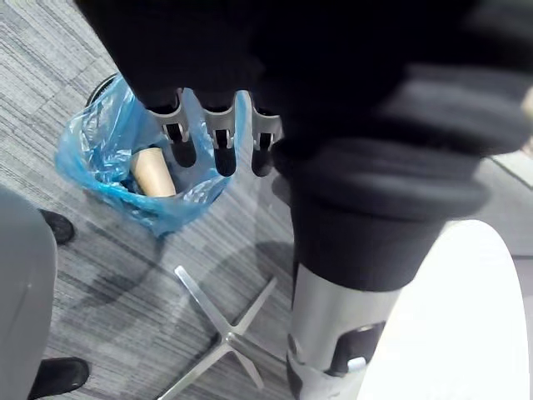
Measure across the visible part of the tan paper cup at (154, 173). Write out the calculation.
Real size ≈ 6.4 cm
Endpoints: (136, 180), (167, 169)
Apparent size = √((167 − 136)² + (180 − 169)²) = 33 px
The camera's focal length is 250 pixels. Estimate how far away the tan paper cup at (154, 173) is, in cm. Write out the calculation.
Distance = focal length × real size / apparent size = 250 × 6.4 / 33 = 48.5 cm
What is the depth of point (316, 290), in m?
0.077
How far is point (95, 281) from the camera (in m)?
0.524
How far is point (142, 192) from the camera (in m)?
0.526
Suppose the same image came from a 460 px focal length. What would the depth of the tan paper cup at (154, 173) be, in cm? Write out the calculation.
Distance = focal length × real size / apparent size = 460 × 6.4 / 33 = 89.2 cm
